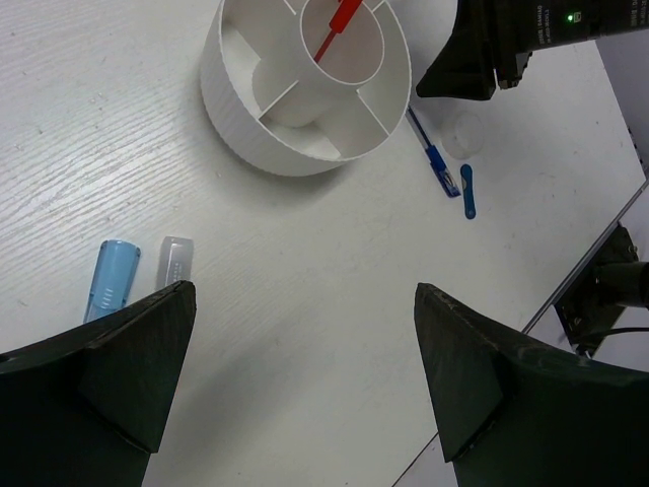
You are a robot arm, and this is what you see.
[INFO] pixel [54, 442] depth from viewpoint: 7.2cm
[INFO] farther of pixel [261, 389] and pixel [62, 130]: pixel [261, 389]
[INFO] viewer distance to pixel [280, 199]: 35.7cm
[INFO] Euclidean pixel [280, 199]–pixel [206, 294]: 10.5cm
[INFO] range pixel [261, 389] to pixel [62, 130]: 25.4cm
[INFO] measured depth of pixel [206, 294]: 32.6cm
[INFO] pixel [87, 245] to pixel [54, 442] straight line: 25.0cm
[INFO] pixel [87, 245] observed depth: 28.8cm
